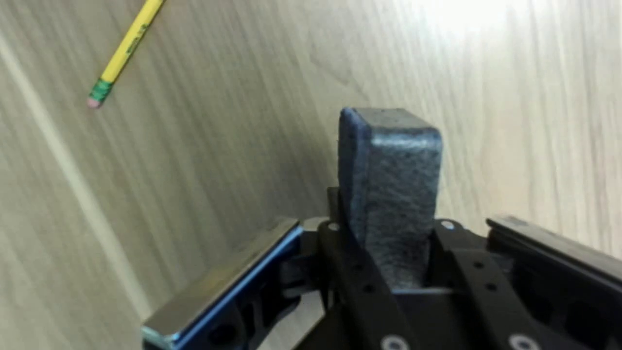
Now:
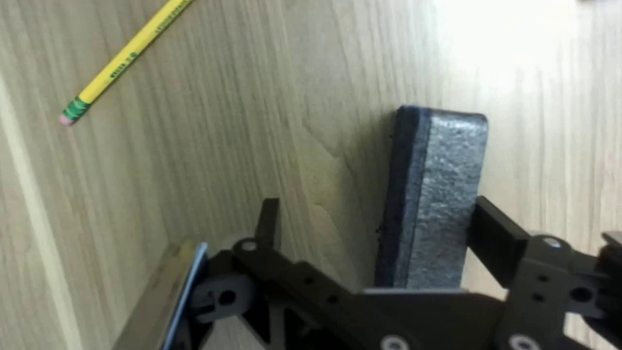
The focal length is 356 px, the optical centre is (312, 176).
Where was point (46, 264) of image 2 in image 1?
[103, 241]
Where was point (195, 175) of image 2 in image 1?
[221, 130]
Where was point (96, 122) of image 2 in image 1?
[121, 98]
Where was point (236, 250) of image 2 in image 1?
on the gripper
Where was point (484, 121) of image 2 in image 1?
moved
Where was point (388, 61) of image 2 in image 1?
out of view
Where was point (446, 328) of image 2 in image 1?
on the gripper
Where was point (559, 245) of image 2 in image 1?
on the gripper
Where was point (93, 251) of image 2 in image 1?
[142, 220]
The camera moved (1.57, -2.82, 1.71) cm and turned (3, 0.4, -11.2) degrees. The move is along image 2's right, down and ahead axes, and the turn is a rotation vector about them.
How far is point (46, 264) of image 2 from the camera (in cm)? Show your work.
In image 1: (103, 241)
Lens distortion: small
Without the rotation = (103, 241) rotated by (-3, -0.4, 11.2) degrees = (87, 218)
Shift in y = 218 − 264 = -46 px
Pixels from centre = 218 − 176 = 42 px
Depth = (focal length × move down − pixels from centre × move ahead) / shift = (356 × (-2.82) − 42 × 1.71) / (-46) = (-1003.92 − 71.82) / (-46) = -1075.74 / (-46) = 23.4 cm
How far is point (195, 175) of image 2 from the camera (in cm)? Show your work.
In image 1: (221, 130)
Lens distortion: small
Without the rotation = (221, 130) rotated by (-3, -0.4, 11.2) degrees = (228, 132)
Shift in y = 132 − 175 = -43 px
Pixels from centre = 132 − 176 = -44 px
Depth = (focal length × move down − pixels from centre × move ahead) / shift = (356 × (-2.82) − (-44) × 1.71) / (-43) = (-1003.92 − (-75.24)) / (-43) = -928.68 / (-43) = 21.6 cm
